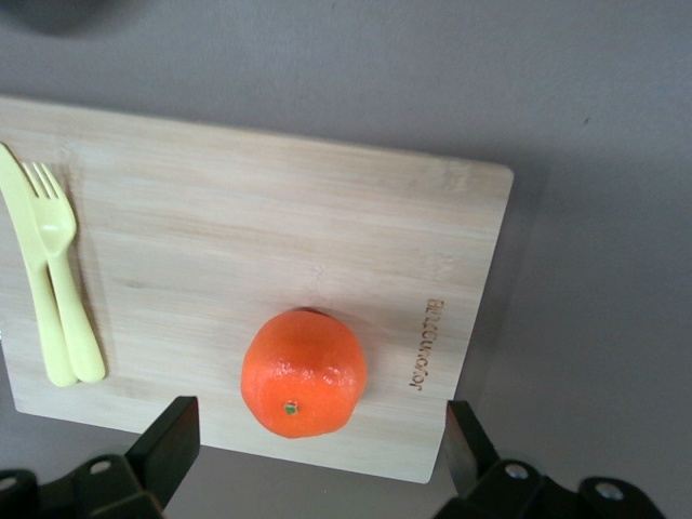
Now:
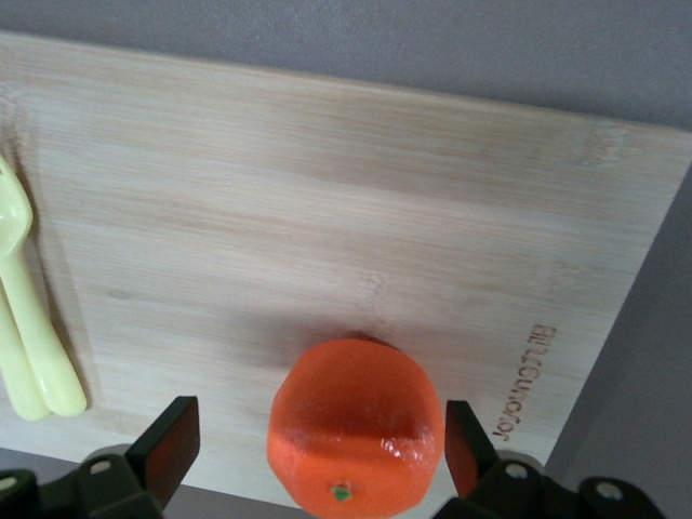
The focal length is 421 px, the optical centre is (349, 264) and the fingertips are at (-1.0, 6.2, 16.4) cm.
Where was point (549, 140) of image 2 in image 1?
[422, 173]
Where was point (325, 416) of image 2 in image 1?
[280, 357]
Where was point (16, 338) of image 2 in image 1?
[57, 320]
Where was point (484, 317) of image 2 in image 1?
[394, 294]
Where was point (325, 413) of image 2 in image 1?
[279, 355]
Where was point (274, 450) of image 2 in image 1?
[245, 384]
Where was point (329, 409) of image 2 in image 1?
[282, 352]
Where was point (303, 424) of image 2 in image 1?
[265, 363]
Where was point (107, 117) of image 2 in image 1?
[133, 159]
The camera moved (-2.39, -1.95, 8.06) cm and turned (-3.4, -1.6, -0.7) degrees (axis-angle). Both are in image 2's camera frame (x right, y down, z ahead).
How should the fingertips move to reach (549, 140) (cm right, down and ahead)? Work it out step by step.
Same point in image 1: (422, 173)
Lens distortion: small
With the camera's turn undone = (422, 173) rotated by (3.4, 1.6, 0.7) degrees = (437, 147)
Parallax in x = 437 − 549 = -112 px
Pixels from centre = 437 − 349 = 88 px
Depth = (focal length × move right − pixels from centre × move ahead) ÷ parallax = (421 × (-2.39) − 88 × 8.06) ÷ (-112) = (-1006.19 − 709.28) ÷ (-112) = -1715.47 ÷ (-112) = 15.3 cm
Right of the camera = (x − centre x) × depth ÷ focal length = (549 − 349) × 15.3 ÷ 421 = 7.3 cm
Down from the camera = (y − centre y) × depth ÷ focal length = (140 − 264) × 15.3 ÷ 421 = -4.5 cm
From the fingertips = (right, down, depth) − fingertips = (7.3, -4.5, 15.3) − (-1.0, 6.2, 16.4) = (8.3, -10.7, -1.1) cm
Between the fingers? no
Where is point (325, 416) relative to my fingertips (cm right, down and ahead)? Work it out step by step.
Same point in image 1: (280, 357)
Lens distortion: small
With the camera's turn undone = (280, 357) rotated by (3.4, 1.6, 0.7) degrees = (292, 330)
Parallax in y = 330 − 416 = -86 px
Pixels from centre = 330 − 264 = 66 px
Depth = (focal length × move down − pixels from centre × move ahead) ÷ parallax = (421 × (-1.95) − 66 × 8.06) ÷ (-86) = (-820.95 − 531.96) ÷ (-86) = -1352.91 ÷ (-86) = 15.7 cm
Right of the camera = (x − centre x) × depth ÷ focal length = (325 − 349) × 15.7 ÷ 421 = -0.9 cm
Down from the camera = (y − centre y) × depth ÷ focal length = (416 − 264) × 15.7 ÷ 421 = 5.7 cm
From the fingertips = (right, down, depth) − fingertips = (-0.9, 5.7, 15.7) − (-1.0, 6.2, 16.4) = (0.1, -0.5, -0.7) cm
Between the fingers? yes
